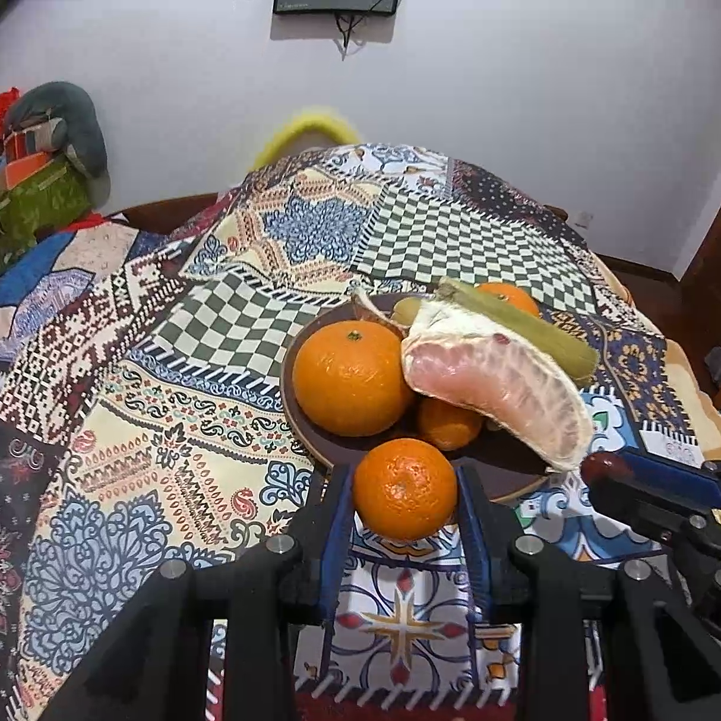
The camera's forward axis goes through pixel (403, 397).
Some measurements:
Estimate the offset from the camera to the large bright orange mandarin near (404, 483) in cm, expressed along x right, y down, z forward.
(-0.1, 2.9, 10.3)

